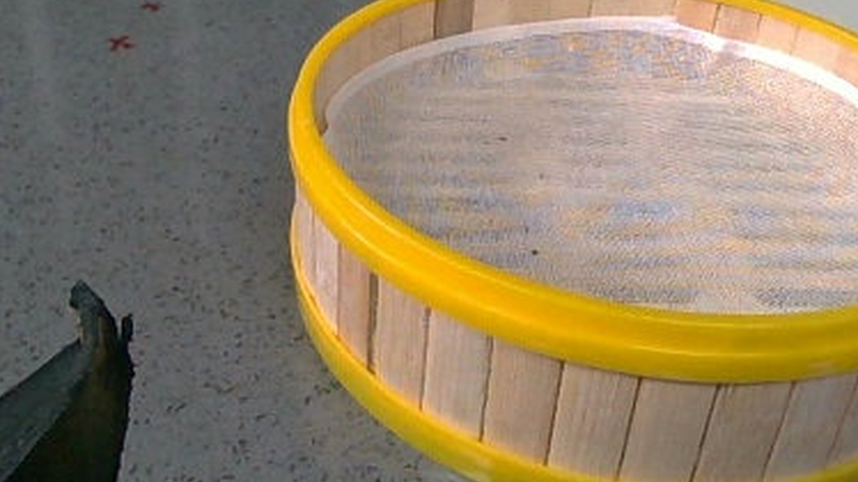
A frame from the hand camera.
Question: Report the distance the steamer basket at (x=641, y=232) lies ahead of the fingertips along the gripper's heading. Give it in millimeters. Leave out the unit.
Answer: 165

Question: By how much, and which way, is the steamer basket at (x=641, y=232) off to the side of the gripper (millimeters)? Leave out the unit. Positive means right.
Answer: 62

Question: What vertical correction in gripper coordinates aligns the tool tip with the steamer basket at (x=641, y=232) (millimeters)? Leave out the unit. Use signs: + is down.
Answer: 96

